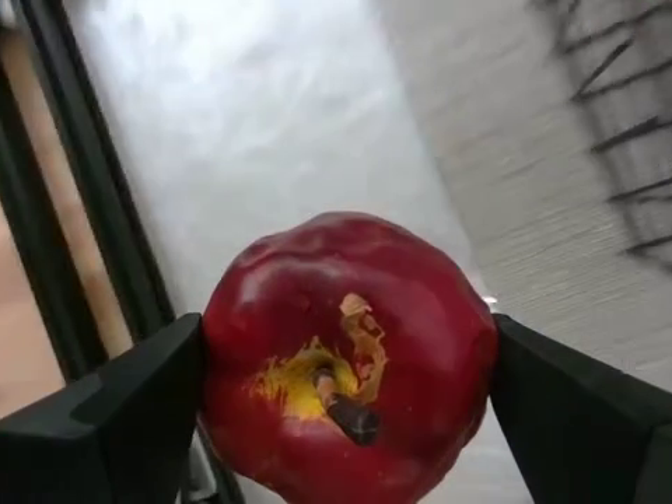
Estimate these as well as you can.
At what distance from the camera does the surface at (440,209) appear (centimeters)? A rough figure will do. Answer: Around 23 centimeters
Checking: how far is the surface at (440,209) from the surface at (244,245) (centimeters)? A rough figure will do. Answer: Around 11 centimeters
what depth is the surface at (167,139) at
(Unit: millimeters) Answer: Around 252 millimeters
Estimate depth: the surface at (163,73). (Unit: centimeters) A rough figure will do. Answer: Around 25 centimeters
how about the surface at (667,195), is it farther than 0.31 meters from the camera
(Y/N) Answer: N
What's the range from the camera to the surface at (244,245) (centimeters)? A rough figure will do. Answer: Around 25 centimeters
